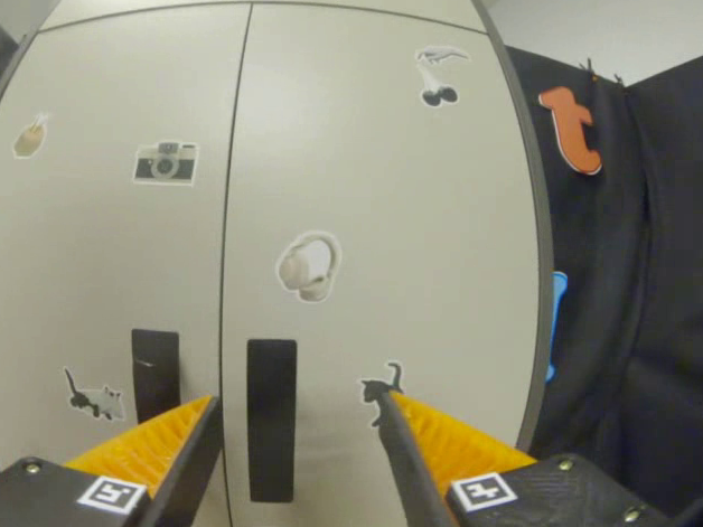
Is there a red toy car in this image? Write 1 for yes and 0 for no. 0
